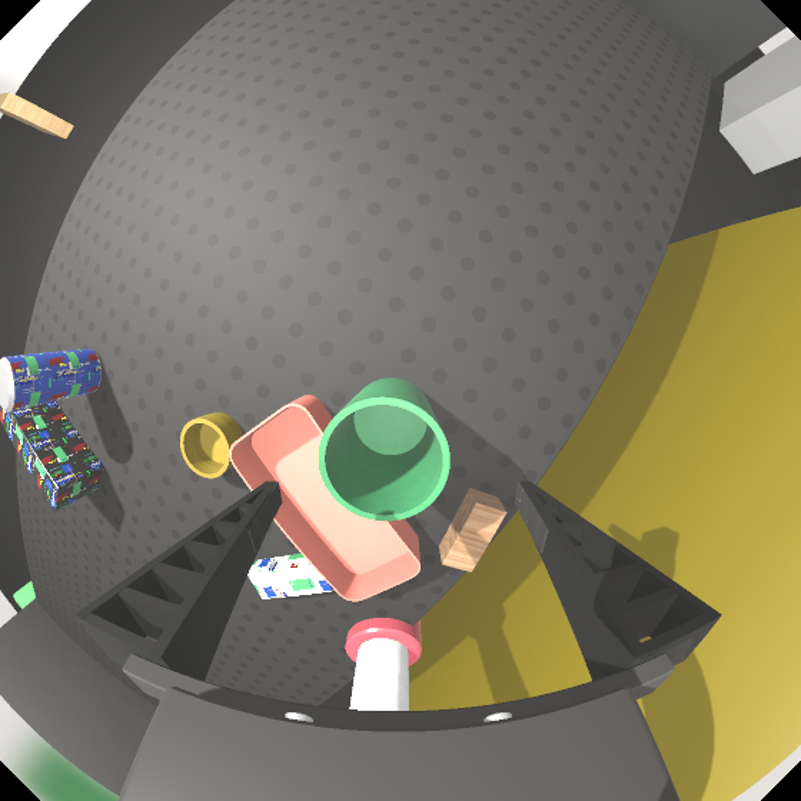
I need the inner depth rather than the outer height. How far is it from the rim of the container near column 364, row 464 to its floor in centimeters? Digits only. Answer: 10
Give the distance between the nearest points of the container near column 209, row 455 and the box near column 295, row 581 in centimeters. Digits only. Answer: 11
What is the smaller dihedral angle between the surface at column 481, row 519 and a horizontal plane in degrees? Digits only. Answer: 0
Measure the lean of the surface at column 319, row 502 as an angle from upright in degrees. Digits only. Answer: 90
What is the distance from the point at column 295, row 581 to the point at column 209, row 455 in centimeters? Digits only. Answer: 15
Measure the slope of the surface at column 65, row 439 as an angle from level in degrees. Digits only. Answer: 90
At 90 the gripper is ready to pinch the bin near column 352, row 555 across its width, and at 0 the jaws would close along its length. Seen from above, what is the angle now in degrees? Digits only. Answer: 57
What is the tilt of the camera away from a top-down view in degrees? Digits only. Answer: 10
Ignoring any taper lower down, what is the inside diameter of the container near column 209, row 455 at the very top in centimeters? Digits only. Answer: 5
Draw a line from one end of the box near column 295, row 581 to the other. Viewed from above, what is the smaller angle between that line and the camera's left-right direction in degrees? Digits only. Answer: 17
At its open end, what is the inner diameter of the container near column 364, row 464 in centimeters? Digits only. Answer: 6
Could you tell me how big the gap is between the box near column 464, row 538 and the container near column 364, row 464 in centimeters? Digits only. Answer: 6
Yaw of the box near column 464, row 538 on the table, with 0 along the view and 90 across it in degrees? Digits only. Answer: 19
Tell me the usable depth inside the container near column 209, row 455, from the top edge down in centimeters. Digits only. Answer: 3
